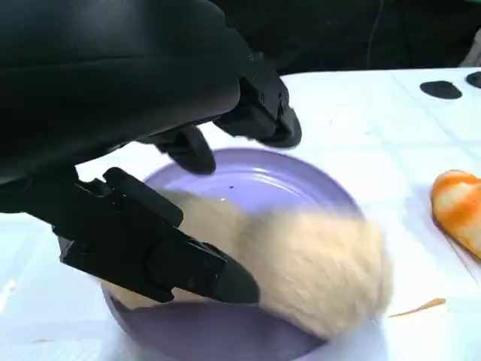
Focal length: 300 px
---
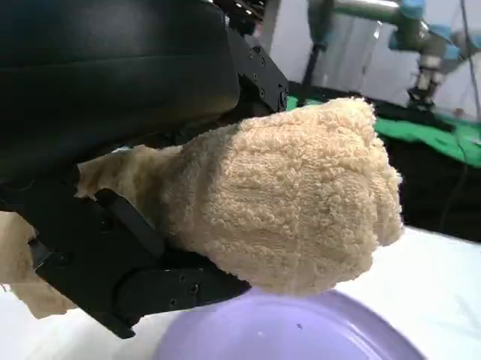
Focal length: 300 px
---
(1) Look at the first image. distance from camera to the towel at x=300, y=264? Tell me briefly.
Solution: 0.153 m or so.
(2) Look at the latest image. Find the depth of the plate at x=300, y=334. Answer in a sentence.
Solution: The depth is 0.239 m.
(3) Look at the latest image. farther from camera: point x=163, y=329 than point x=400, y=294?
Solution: nope
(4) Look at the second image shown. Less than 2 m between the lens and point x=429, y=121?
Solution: yep
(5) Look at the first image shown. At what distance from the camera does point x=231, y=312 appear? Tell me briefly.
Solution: 0.196 m from the camera.
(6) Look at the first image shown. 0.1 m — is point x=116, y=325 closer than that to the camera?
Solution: nope
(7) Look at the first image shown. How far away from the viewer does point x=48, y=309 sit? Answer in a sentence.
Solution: It's roughly 0.205 m from the lens.
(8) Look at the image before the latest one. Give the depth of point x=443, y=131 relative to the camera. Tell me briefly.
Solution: Roughly 0.354 m.
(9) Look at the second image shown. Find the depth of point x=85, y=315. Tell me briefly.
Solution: 0.232 m from the camera.
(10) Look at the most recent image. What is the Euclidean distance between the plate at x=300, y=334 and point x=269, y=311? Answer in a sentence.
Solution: My estimate is 0.030 m.
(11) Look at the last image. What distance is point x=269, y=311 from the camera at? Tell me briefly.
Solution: Somewhere near 0.253 m.
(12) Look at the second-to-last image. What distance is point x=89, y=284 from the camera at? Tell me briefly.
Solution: 0.218 m or so.
